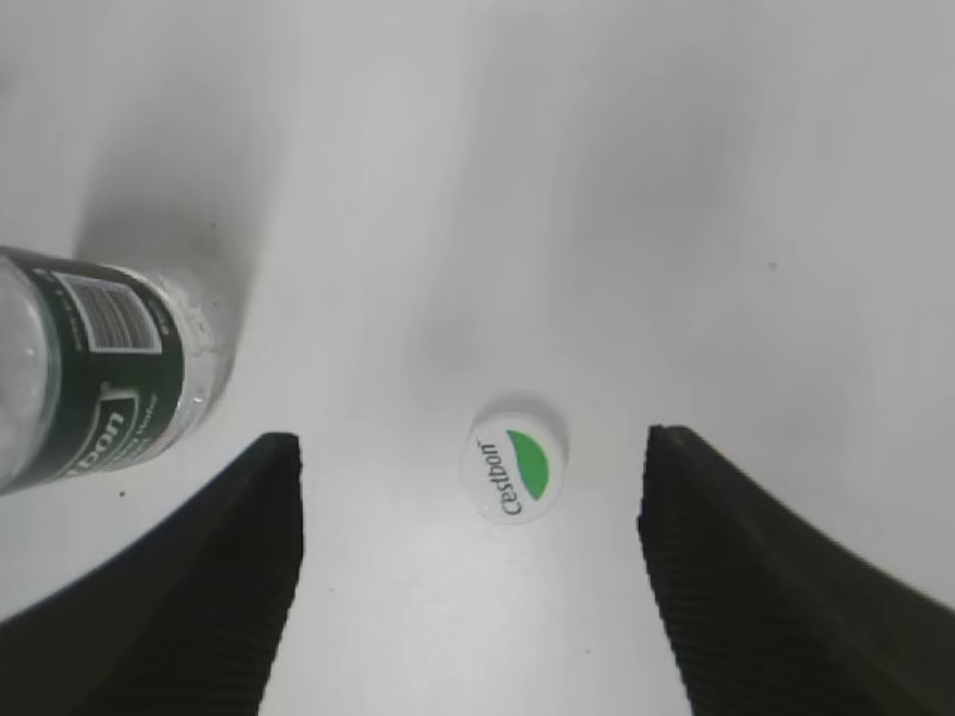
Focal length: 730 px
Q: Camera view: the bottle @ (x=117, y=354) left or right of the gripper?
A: left
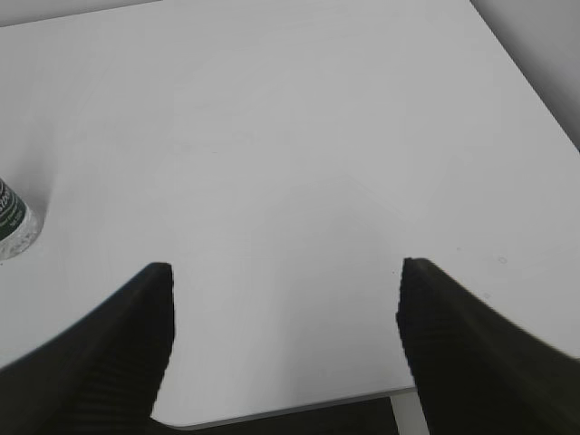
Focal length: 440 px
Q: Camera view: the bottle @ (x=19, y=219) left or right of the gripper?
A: left
